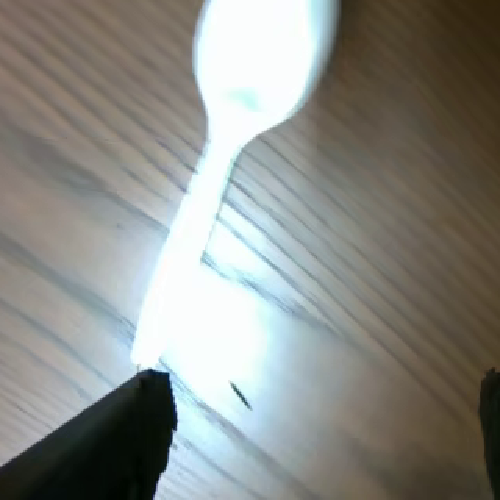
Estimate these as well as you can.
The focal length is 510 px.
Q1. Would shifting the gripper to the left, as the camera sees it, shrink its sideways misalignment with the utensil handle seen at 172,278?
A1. yes

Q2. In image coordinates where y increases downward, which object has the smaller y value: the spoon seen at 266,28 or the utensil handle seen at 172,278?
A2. the spoon

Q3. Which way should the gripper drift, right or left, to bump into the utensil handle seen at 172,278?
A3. left

